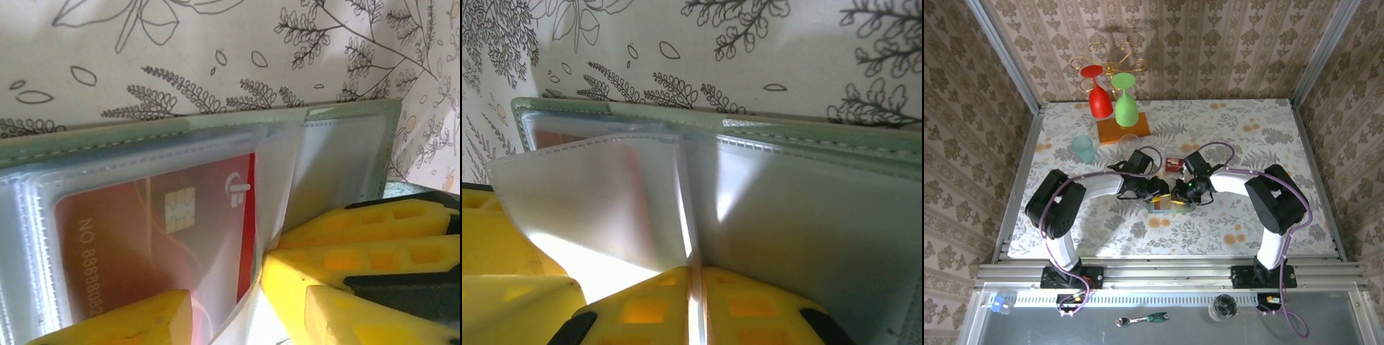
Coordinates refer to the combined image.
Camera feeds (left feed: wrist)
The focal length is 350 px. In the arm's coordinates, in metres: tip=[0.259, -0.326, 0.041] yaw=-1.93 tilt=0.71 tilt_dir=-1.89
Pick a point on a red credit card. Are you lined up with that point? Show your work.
Red credit card: at (149, 230)
Going straight down, the gripper lands at: (219, 279)
Gap right in the picture ≈ -0.019 m
Gap up in the picture ≈ 0.026 m
Picture right, in the arm's axes = (cos(yaw), sin(yaw)) = (cos(-1.93), sin(-1.93)) = (-0.352, -0.936)
Picture up, in the arm's axes = (-sin(yaw), cos(yaw)) = (0.936, -0.352)
Move = gap right * picture right + gap up * picture up = -0.019 * (-0.352, -0.936) + 0.026 * (0.936, -0.352) = (0.031, 0.009) m
Goal = tip + move = (0.259, -0.326) + (0.031, 0.009) = (0.290, -0.317) m
Length of the move = sqrt(0.031^2 + 0.009^2) = 0.032 m
Lined up (within 0.02 m)? 0.032 >= 0.02, so no
